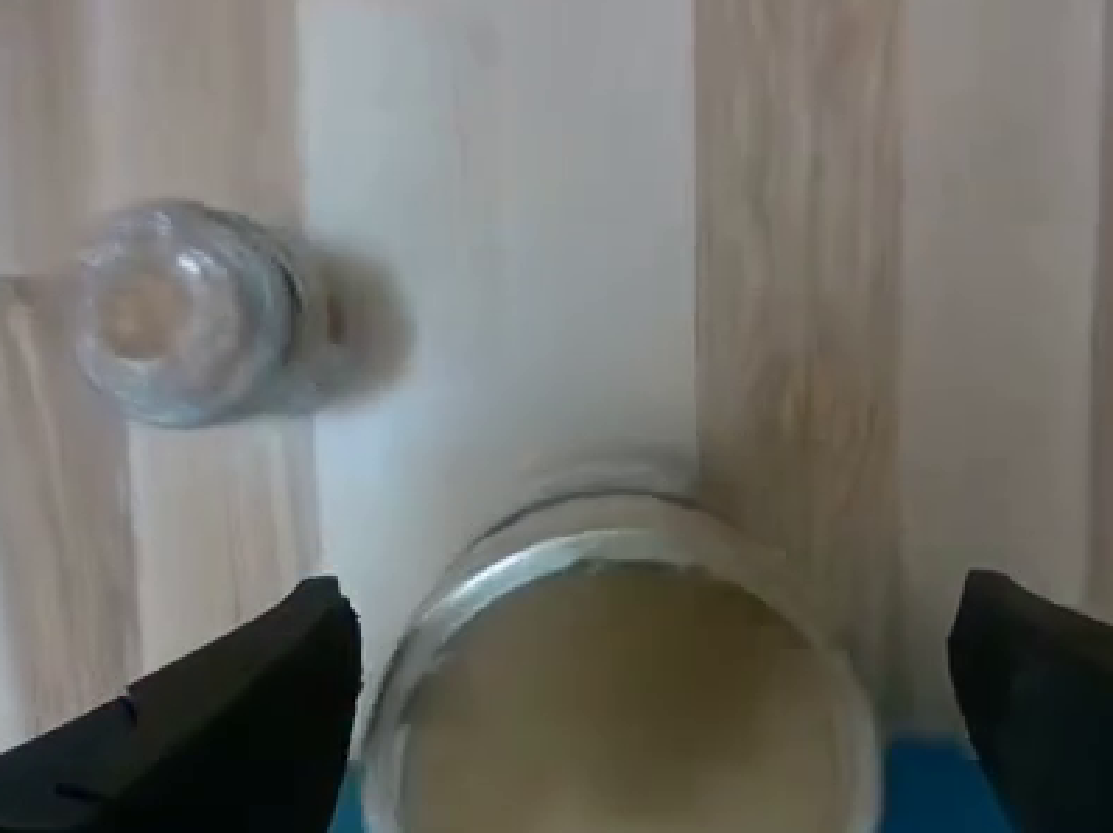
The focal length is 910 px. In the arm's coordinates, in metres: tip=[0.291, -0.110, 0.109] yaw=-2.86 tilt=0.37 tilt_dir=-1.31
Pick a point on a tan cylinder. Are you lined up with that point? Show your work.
Tan cylinder: pixel (622, 728)
Where the gripper would land: (654, 626)
Error right in the picture ~ -0.004 m
Error up in the picture ~ -0.010 m
Picture right, in the arm's axes = (cos(yaw), sin(yaw)) = (cos(-2.86), sin(-2.86)) = (-0.961, -0.278)
Picture up, in the arm's axes = (-sin(yaw), cos(yaw)) = (0.278, -0.961)
Move = error right * picture right + error up * picture up = -0.004 * (-0.961, -0.278) + (-0.010) * (0.278, -0.961) = (0.001, 0.011) m
New position = tip + move = (0.291, -0.110) + (0.001, 0.011) = (0.292, -0.099) m
Distance to move = sqrt(0.001**2 + 0.011**2) = 0.011 m
Lined up (within 0.02 m)? 0.011 < 0.02, so yes
